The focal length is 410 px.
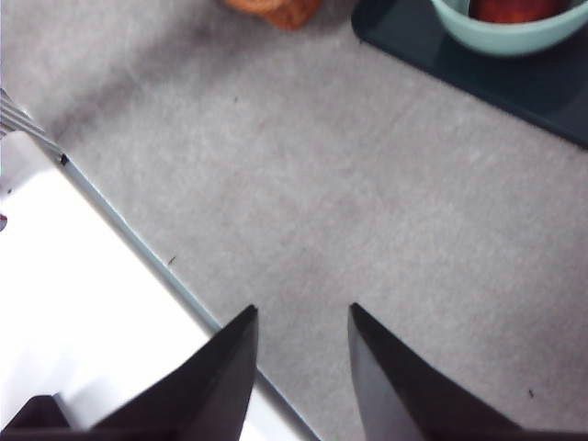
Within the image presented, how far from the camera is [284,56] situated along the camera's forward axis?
381 mm

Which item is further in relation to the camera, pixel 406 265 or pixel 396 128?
pixel 396 128

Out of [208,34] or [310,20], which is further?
[208,34]

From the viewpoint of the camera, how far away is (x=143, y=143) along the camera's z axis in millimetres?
406

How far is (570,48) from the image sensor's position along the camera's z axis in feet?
0.957

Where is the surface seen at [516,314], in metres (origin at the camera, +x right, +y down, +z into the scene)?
(0.131, 0.058, 0.252)

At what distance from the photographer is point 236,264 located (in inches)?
12.90

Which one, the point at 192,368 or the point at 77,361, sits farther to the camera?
the point at 77,361

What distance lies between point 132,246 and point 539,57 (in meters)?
0.358

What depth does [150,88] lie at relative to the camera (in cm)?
42.8

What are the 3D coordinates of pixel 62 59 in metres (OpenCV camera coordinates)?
(-0.284, -0.191, 0.496)

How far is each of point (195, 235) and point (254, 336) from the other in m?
0.251

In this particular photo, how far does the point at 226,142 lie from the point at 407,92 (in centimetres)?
16.0

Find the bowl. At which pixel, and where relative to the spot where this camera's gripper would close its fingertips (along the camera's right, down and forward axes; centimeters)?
(514, 33), offset (12.6, -14.1, 12.5)

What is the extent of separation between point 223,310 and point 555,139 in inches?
10.38

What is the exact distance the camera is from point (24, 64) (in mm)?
520

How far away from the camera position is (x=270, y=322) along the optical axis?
11.92 inches

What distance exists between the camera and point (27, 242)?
16.33 inches

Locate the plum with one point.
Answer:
(514, 10)
